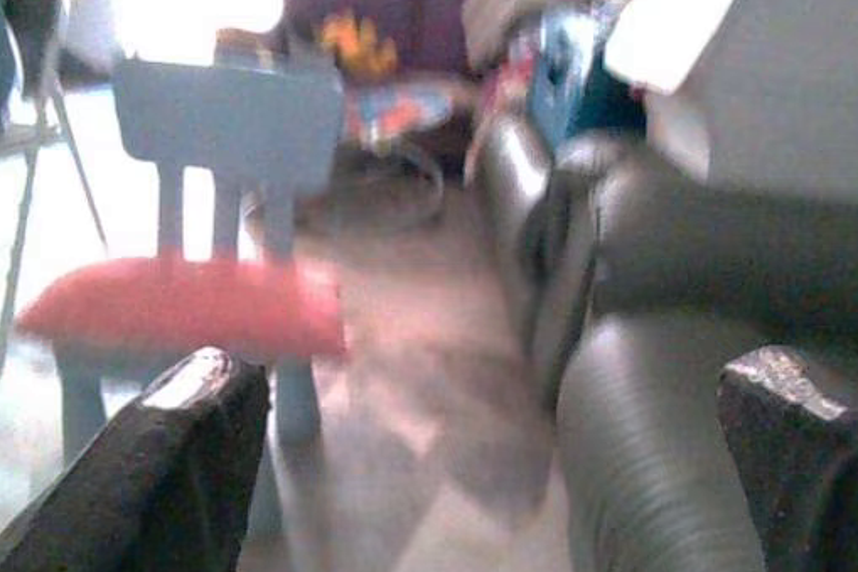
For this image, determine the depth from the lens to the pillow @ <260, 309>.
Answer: 944 millimetres.
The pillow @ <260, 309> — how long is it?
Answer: 403 millimetres.
